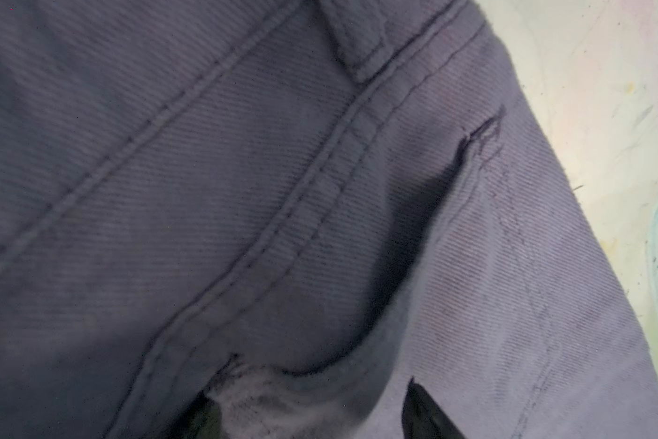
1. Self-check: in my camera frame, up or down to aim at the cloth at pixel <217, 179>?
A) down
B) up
B
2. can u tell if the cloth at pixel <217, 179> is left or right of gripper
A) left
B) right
A
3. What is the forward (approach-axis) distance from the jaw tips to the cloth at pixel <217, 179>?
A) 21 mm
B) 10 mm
B
